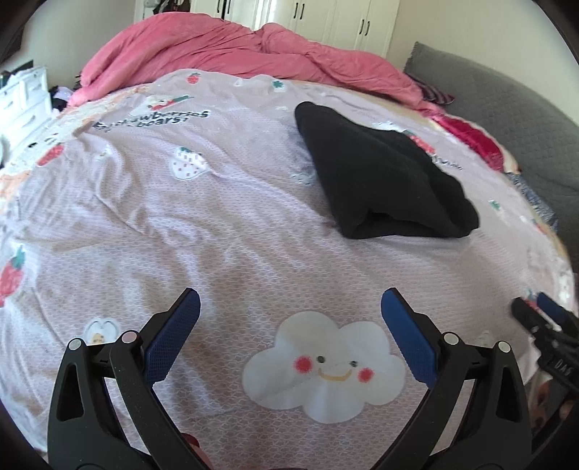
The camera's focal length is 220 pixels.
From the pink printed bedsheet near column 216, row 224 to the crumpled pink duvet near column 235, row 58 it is 0.947 m.
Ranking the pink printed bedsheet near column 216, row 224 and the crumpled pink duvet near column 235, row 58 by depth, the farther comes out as the crumpled pink duvet.
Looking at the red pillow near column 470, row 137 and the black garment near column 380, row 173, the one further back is the red pillow.
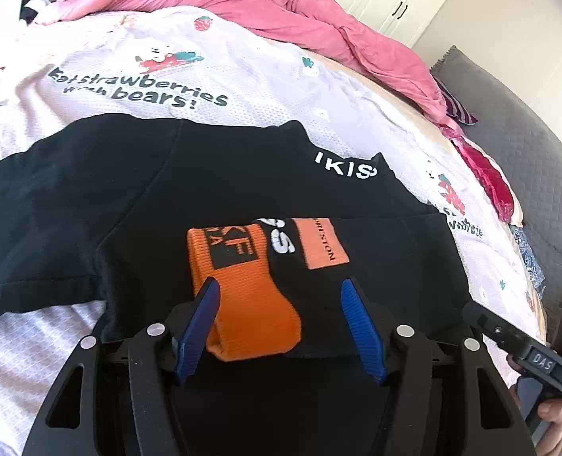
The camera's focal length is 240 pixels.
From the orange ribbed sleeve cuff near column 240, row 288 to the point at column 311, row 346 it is 0.059 m.
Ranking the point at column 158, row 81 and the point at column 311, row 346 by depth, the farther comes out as the point at column 158, row 81.
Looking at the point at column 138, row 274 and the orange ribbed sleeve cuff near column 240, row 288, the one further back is the orange ribbed sleeve cuff near column 240, row 288.
